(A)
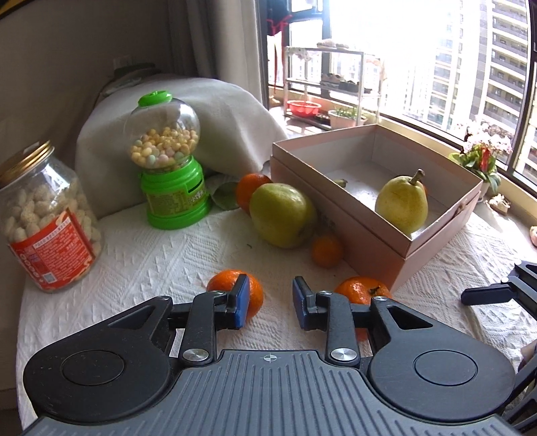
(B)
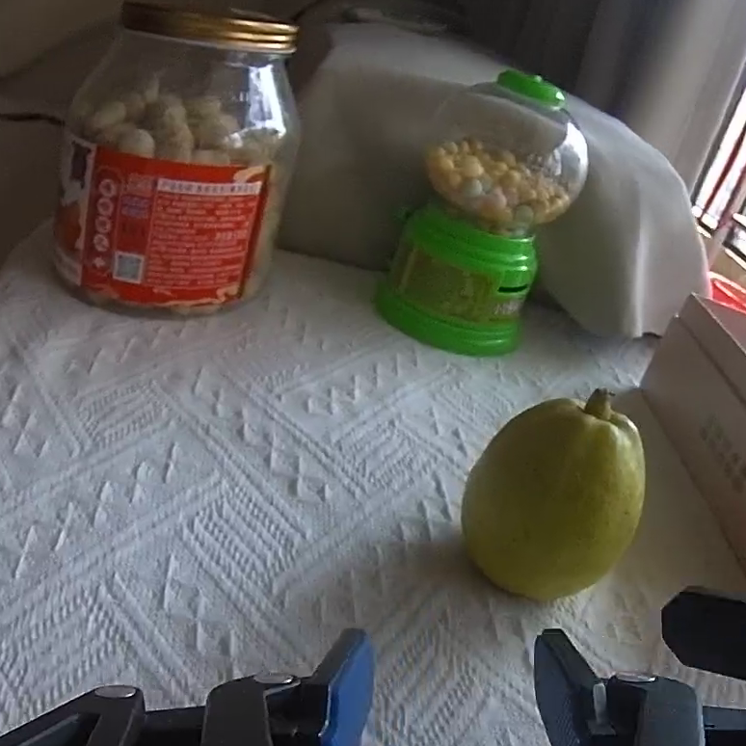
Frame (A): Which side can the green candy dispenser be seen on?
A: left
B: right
A
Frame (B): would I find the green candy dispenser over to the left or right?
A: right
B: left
A
